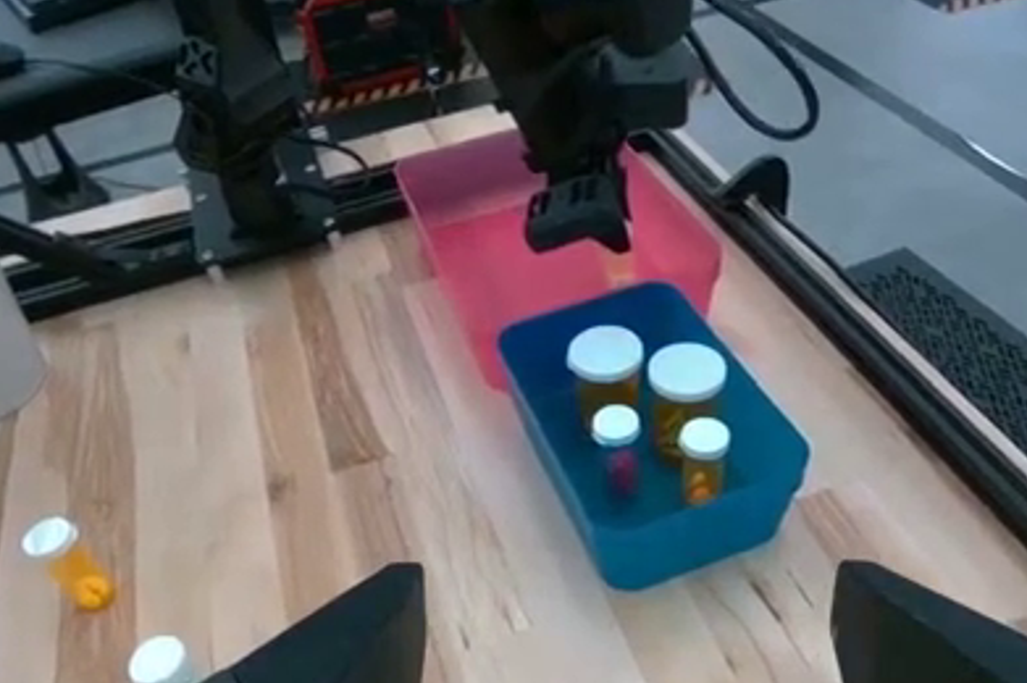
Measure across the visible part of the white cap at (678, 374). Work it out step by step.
Physical size: about 4.5 cm
Edge pixels: (650, 374), (726, 374)
Apparent size = 726 - 650 = 76 px
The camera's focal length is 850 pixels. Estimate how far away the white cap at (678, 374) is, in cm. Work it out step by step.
Depth = focal length * physical size / apparent size = 850 * 4.5 / 76 = 50.3 cm
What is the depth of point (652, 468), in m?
0.549
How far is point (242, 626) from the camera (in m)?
0.495
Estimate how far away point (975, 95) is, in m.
2.578
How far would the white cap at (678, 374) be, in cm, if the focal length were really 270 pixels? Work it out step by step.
Depth = focal length * physical size / apparent size = 270 * 4.5 / 76 = 16.0 cm
